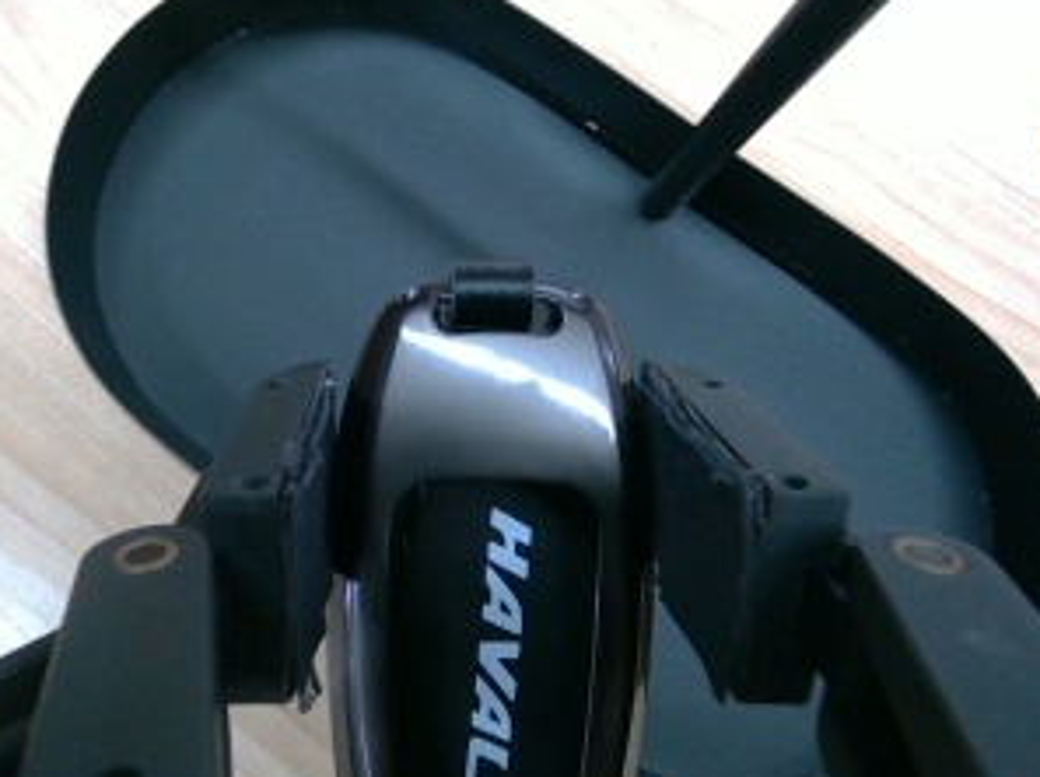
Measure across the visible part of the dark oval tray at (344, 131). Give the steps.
Actual size ≈ 26.4 cm
Opposite edges: (58, 165), (1000, 350)
Size in pixels = √((1000 - 58)² + (350 - 165)²) = 960 px
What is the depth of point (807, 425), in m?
0.227
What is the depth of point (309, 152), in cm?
23.9
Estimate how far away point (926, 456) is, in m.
0.226
